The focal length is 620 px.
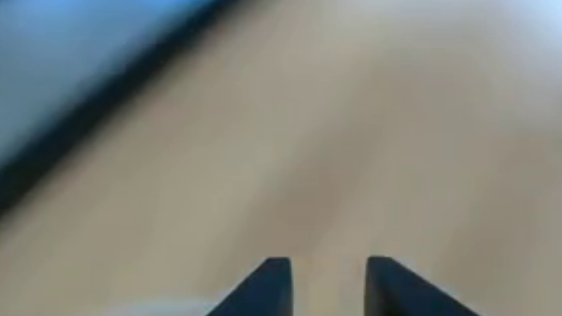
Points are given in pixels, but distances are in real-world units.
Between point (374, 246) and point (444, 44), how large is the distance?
0.19 metres

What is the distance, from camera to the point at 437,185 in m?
0.35

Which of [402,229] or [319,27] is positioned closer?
[402,229]

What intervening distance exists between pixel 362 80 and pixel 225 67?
0.298ft

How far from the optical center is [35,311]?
0.28 metres

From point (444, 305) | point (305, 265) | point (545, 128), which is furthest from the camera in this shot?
point (545, 128)

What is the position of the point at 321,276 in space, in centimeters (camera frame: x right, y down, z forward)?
(1.9, 5.9, 30.7)

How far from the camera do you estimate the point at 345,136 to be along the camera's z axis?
14.76 inches

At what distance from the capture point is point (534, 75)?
433 mm

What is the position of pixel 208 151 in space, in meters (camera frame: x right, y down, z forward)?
(-0.042, -0.004, 0.356)

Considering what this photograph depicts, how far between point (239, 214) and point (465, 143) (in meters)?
0.15

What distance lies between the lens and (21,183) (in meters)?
0.32

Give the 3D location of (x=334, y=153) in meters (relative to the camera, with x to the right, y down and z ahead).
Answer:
(0.031, -0.003, 0.365)

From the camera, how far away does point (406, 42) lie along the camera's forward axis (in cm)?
44.7

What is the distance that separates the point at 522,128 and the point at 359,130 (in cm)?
10.5

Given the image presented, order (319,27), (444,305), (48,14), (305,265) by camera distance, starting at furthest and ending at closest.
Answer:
(48,14) > (319,27) > (305,265) > (444,305)

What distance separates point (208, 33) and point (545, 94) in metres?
0.23

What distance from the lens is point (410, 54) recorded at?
437mm

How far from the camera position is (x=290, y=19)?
45.3cm

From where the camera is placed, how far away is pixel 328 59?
1.395 ft

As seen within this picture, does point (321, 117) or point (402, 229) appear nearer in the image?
point (402, 229)

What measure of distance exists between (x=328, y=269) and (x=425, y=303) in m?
0.23

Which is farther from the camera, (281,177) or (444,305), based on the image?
(281,177)
